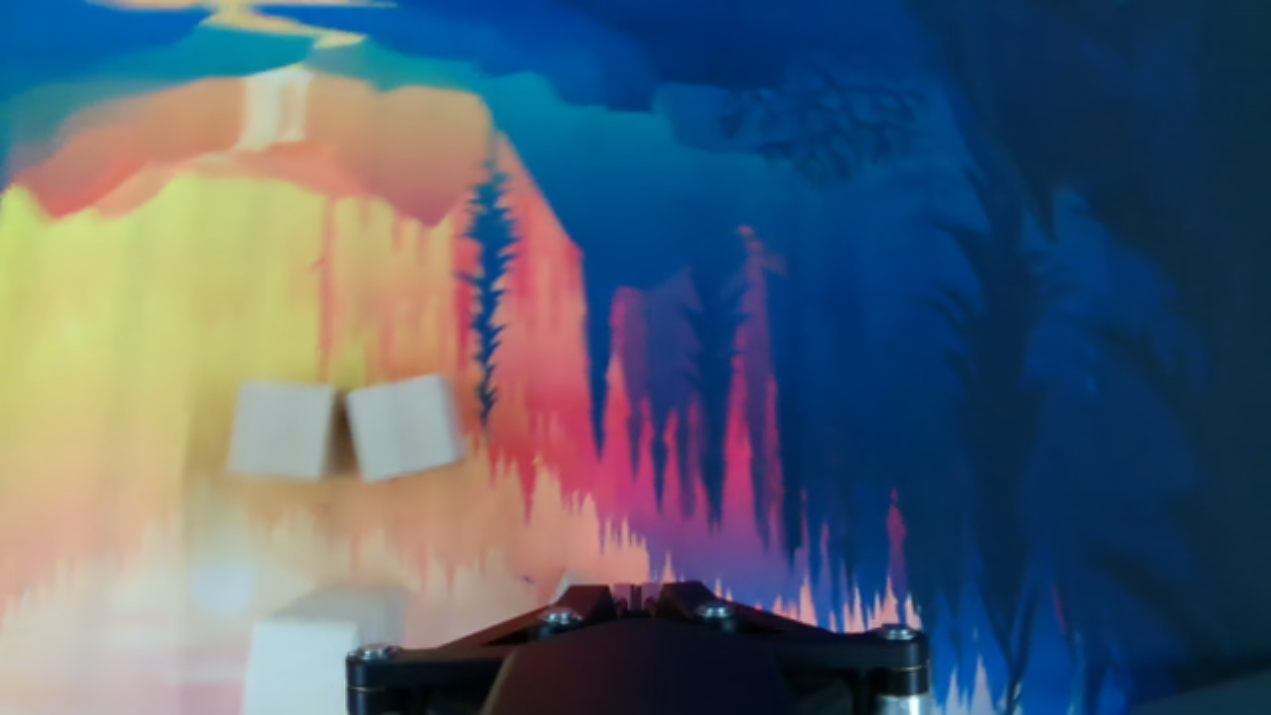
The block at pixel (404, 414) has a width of 0.034 m.
